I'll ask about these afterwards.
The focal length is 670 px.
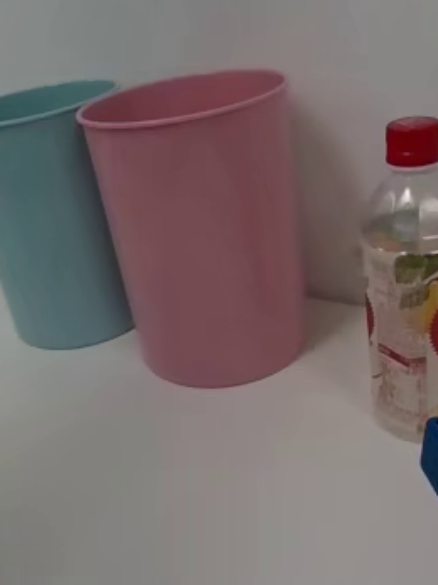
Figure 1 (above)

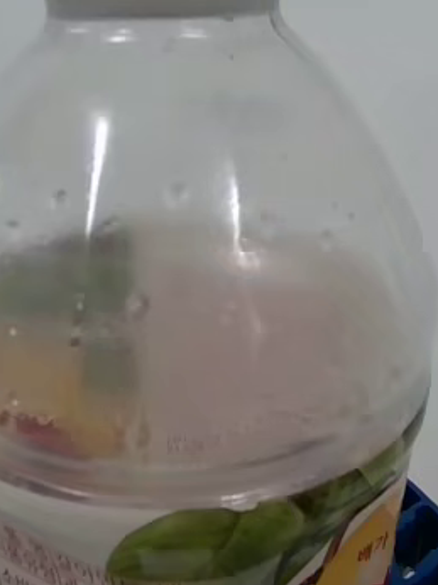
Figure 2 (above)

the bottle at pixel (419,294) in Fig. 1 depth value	0.40 meters
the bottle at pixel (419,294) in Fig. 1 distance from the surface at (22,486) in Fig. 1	0.30 meters
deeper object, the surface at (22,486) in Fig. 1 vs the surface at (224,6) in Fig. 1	the surface at (224,6) in Fig. 1
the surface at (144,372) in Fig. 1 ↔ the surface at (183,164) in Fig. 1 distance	0.20 meters
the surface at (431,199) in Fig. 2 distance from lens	0.26 meters
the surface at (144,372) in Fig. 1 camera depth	0.57 meters
